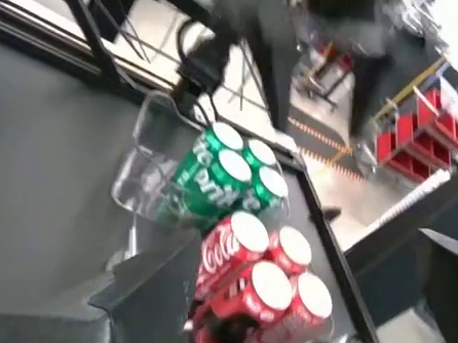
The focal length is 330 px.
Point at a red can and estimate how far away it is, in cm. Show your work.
Position in the image: (265, 272)
Edge pixels: (223, 289), (257, 328)
Span in pixels = sqrt((257 - 223)**2 + (328 - 289)**2) = 52 px
True span ~ 5.7 cm
Distance from the camera = focal length * true span / span in pixels = 330 * 5.7 / 52 = 36.2 cm
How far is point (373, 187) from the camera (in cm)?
378.4
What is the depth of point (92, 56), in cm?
61.2
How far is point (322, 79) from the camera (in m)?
4.826
